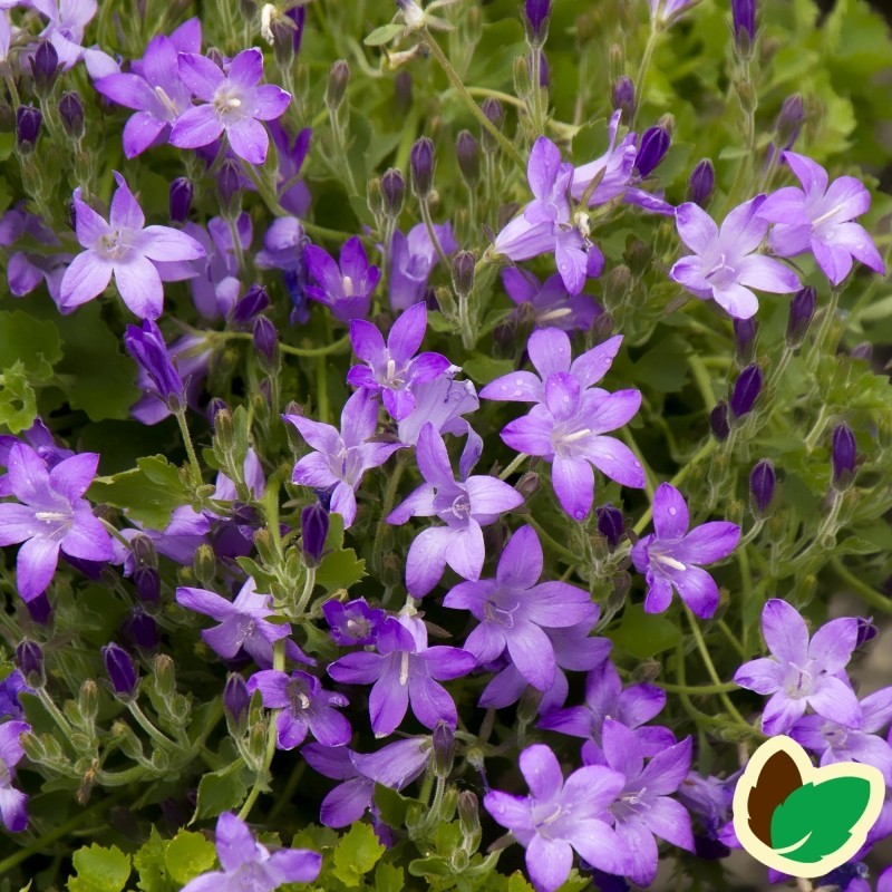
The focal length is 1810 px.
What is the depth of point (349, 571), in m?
0.37
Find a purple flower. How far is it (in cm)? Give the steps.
Position in the image: (454, 512)
Edges: (427, 592), (440, 436)
Size in pixels = √((440 - 427)² + (592 - 436)²) = 157 px
Physical size ≈ 3.2 cm
Depth = focal length × physical size / size in pixels = 1810 × 3.2 / 157 = 36.9 cm
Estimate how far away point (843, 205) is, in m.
0.40
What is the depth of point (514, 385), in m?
0.38
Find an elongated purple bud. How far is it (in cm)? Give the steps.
Position in the image: (843, 456)
Edges: (843, 488), (844, 424)
Size in pixels = √((844 - 843)² + (488 - 424)²) = 64 px
Physical size ≈ 1.4 cm
Depth = focal length × physical size / size in pixels = 1810 × 1.4 / 64 = 39.6 cm
